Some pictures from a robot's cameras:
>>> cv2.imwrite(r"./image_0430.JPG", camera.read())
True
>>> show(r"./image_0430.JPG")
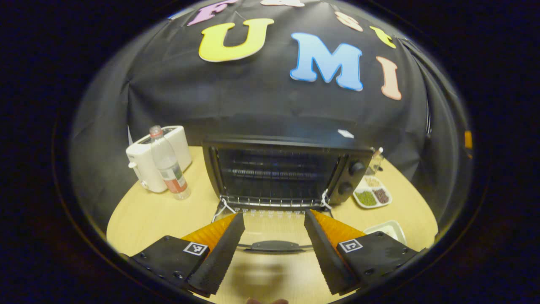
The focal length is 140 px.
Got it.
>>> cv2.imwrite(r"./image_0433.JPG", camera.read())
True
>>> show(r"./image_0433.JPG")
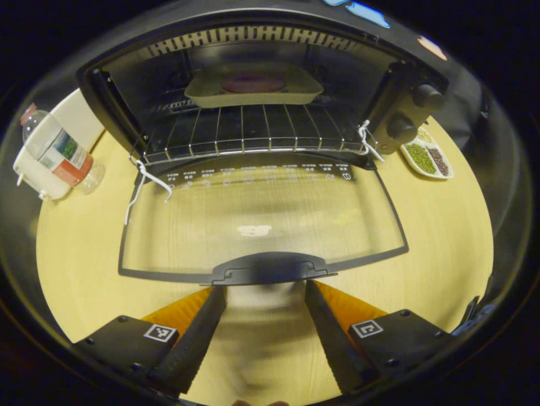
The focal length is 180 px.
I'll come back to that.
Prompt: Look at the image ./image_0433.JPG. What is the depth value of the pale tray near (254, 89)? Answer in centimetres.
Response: Roughly 17.6 cm from the viewpoint.

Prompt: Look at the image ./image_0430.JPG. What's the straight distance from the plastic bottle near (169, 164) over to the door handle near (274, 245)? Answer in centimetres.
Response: Somewhere around 31.7 cm.

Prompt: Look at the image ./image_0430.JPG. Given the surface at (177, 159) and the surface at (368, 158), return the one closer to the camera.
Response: Should be the surface at (368, 158).

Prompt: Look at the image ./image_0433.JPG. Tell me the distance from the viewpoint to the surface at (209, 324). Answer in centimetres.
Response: Depth: 8.7 cm.

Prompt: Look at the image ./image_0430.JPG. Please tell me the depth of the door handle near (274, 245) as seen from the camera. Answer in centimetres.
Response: 21.7 cm, roughly.

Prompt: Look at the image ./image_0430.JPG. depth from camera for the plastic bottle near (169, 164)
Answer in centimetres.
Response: It's about 26.3 cm away.

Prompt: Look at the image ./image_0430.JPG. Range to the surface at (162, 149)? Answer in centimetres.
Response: 24.2 cm from the camera.

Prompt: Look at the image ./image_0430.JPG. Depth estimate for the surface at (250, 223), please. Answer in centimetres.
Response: I'd estimate 26.8 cm.

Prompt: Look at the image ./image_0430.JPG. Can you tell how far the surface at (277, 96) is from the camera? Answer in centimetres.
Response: The surface at (277, 96) sits about 50.0 cm away.

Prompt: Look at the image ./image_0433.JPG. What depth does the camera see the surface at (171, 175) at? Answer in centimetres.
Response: Somewhere near 19.3 cm.

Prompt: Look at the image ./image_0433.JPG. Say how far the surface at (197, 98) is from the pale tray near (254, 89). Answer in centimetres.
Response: 7.4 cm or so.

